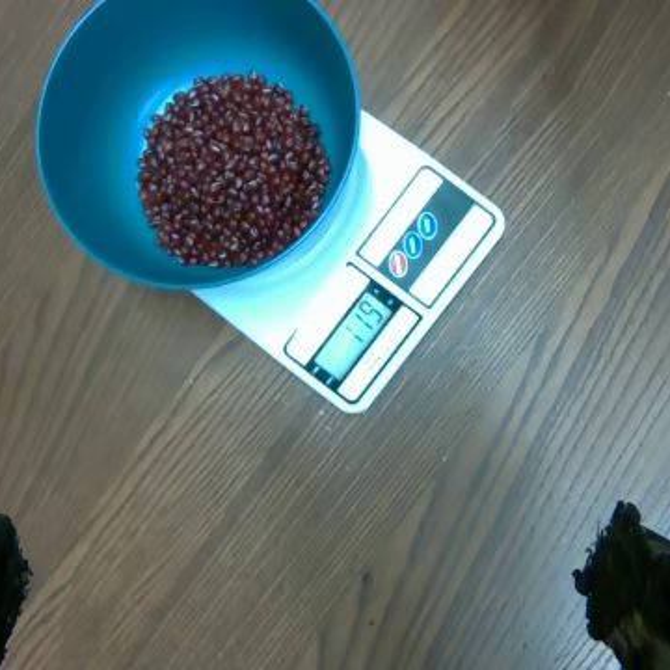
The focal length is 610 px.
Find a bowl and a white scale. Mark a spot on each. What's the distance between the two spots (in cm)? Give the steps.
Bowl: at (140, 47), depth ≈ 33.6 cm
White scale: at (339, 309), depth ≈ 36.4 cm
Offset across the image ≈ 18.4 cm
Depth offset = 36.4 − 33.6 = 2.8 cm
Distance = √(offset across the image² + depth offset²) = √(18.4² + 2.8²) = 18.6 cm
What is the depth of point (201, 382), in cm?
39.2
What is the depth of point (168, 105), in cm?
35.9
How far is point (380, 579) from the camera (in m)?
0.368
